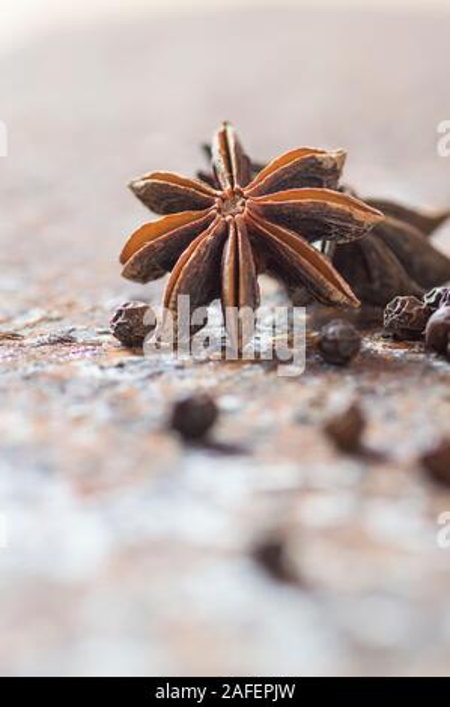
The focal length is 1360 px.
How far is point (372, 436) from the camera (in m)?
0.131
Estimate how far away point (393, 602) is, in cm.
11.1
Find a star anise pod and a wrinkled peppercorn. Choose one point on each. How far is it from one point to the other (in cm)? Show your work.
Star anise pod: at (247, 229), depth: about 16.5 cm
Wrinkled peppercorn: at (346, 427), depth: about 12.9 cm
Difference in the image plane: about 2.4 cm
Depth difference = 16.5 - 12.9 = 3.6 cm
Total distance = sqrt(difference in the image plane^2 + depth difference^2) = sqrt(2.4^2 + 3.6^2) = 4.3 cm
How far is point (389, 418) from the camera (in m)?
0.135
